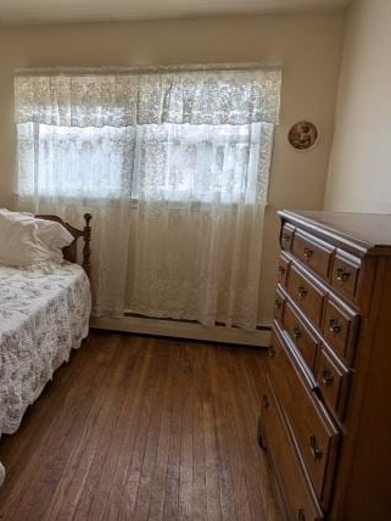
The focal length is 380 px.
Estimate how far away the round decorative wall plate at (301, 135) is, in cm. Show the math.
Endpoints: (287, 135), (318, 135)
Physical size ≈ 23.2 cm
Size in pixels = 318 - 287 = 31 px
Depth = focal length · physical size / size in pixels = 380 · 23.2 / 31 = 284.4 cm
